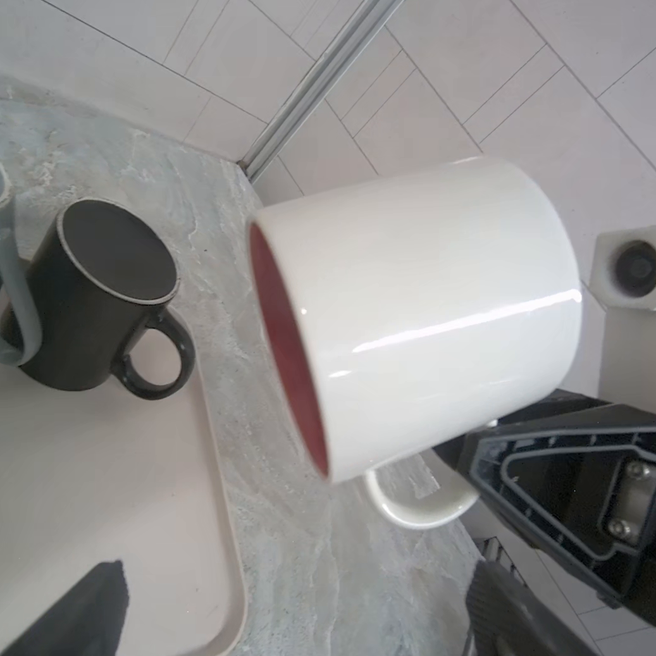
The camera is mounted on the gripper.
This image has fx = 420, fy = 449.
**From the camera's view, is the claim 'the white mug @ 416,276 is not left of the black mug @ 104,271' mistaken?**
no

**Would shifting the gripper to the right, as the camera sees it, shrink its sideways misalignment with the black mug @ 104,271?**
no

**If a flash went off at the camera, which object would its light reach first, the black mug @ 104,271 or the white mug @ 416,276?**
the white mug

